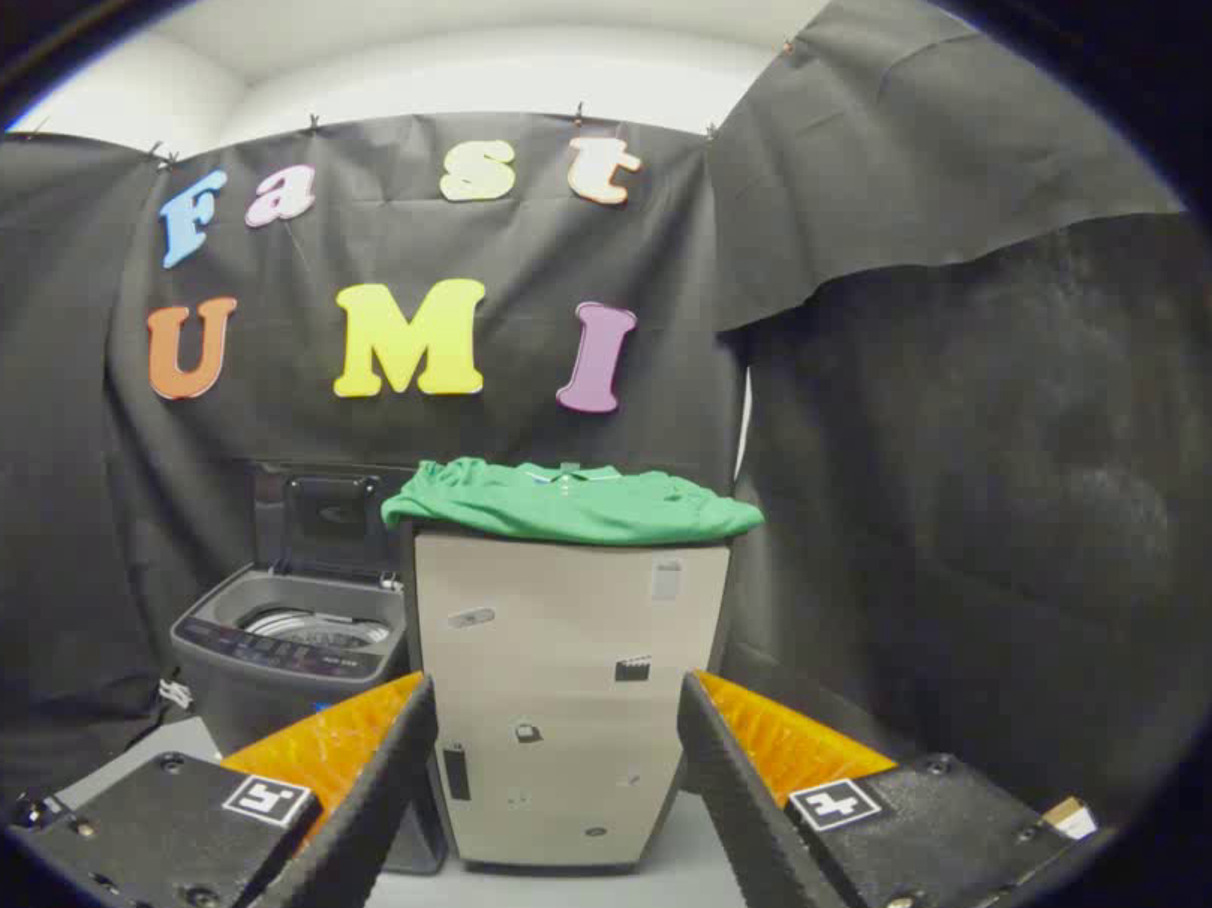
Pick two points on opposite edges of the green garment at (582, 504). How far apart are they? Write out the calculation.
True size ≈ 40.2 cm
Edge pixels: (398, 492), (761, 516)
Size in pixels = √((761 − 398)² + (516 − 492)²) = 364 px
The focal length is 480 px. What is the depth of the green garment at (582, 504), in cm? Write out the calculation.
Distance = focal length × true size / size in pixels = 480 × 40.2 / 364 = 53.0 cm
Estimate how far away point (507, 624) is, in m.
0.539
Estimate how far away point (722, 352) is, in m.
1.047
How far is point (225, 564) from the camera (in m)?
1.079
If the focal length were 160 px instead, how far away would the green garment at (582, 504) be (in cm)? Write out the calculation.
Distance = focal length × true size / size in pixels = 160 × 40.2 / 364 = 17.7 cm
